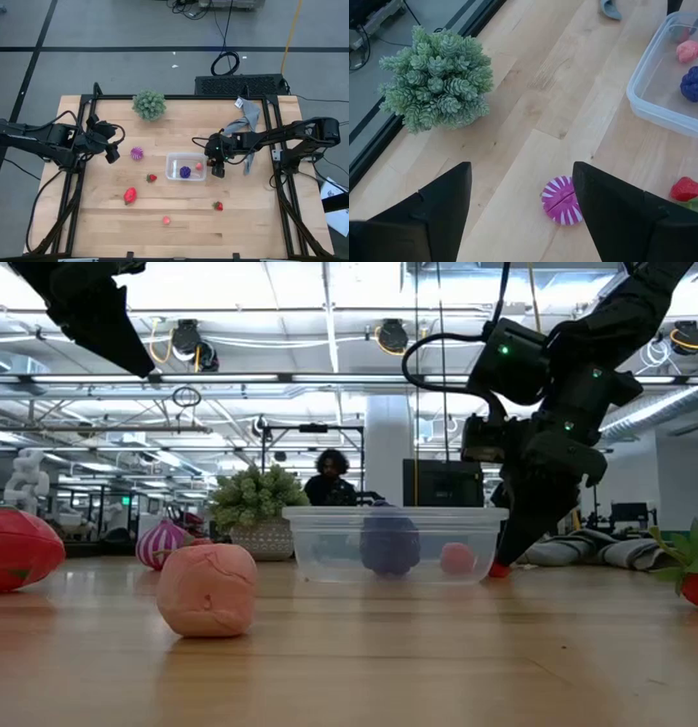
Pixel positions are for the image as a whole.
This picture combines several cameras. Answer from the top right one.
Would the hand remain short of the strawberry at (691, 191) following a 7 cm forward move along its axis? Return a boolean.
true

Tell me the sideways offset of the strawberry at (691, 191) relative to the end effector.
Maybe 18.9 cm to the right.

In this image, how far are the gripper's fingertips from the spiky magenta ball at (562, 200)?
Estimated at 17.0 cm.

